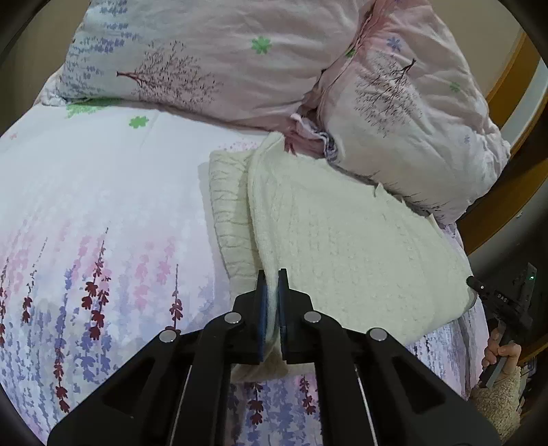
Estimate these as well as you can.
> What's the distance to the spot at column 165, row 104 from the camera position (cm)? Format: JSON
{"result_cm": 21.6}
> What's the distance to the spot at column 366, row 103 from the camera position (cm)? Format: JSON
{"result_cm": 24.5}
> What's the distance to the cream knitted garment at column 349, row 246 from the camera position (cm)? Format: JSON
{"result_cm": 19.0}
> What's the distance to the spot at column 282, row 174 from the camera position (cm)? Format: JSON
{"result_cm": 21.9}
